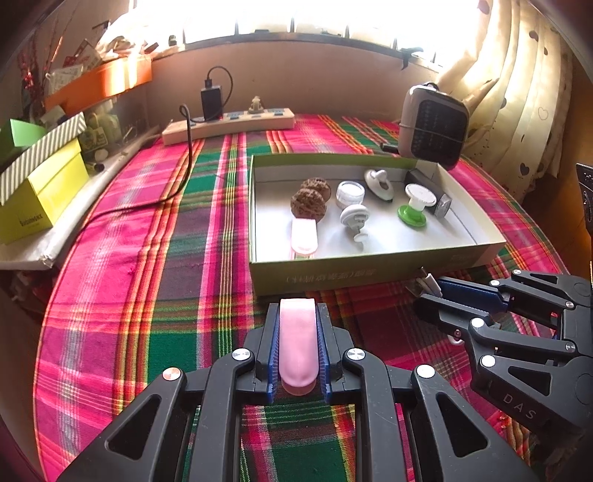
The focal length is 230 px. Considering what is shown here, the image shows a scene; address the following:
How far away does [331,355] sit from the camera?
0.255ft

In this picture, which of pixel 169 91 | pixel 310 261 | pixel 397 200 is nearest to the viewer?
pixel 310 261

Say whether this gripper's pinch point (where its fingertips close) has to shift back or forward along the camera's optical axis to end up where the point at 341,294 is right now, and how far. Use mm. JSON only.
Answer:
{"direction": "forward", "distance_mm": 25}

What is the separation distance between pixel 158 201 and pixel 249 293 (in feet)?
0.52

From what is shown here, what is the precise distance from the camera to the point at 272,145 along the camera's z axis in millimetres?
315

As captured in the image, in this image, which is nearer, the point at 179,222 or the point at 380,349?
the point at 380,349

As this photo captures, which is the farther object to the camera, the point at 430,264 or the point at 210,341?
the point at 430,264

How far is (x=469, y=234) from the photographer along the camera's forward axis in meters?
0.21

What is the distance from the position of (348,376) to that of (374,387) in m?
0.01

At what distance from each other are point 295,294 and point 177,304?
0.278 ft

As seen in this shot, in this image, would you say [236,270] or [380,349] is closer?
[380,349]

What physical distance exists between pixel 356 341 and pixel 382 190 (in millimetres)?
155

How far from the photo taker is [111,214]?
205mm

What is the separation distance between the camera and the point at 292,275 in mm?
136

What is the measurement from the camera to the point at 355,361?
74mm

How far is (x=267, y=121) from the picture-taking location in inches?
14.26

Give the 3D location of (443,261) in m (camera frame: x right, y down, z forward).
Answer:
(0.116, 0.007, 0.153)

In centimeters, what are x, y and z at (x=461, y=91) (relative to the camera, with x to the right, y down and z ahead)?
(45.7, -44.4, 38.4)

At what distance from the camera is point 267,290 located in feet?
0.48

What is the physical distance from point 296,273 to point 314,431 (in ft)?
0.31

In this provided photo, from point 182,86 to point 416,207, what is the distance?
1.926ft

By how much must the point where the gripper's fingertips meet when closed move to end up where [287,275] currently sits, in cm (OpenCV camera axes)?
(-0.5, -2.1, 0.6)

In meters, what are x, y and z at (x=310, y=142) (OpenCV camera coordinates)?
(0.022, -0.175, 0.335)

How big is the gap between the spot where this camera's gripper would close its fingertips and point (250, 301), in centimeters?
3.6

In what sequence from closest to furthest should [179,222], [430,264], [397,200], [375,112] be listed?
[430,264]
[179,222]
[397,200]
[375,112]

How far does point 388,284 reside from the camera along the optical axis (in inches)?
6.36

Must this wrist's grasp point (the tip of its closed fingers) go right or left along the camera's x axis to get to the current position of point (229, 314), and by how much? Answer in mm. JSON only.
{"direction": "left", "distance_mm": 44}
